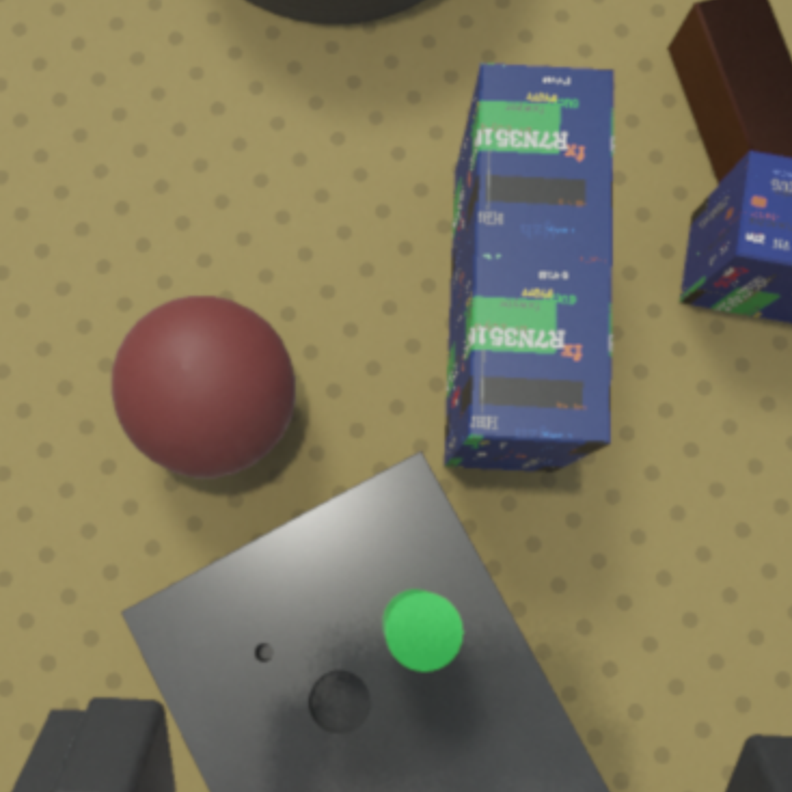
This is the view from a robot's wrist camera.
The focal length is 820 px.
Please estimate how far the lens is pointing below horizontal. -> 78°.
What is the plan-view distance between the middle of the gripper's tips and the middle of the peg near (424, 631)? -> 1.0 centimetres.
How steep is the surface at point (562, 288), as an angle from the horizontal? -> 0°.
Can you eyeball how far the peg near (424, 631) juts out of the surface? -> 3.3 centimetres.
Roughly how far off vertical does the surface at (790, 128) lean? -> 90°.
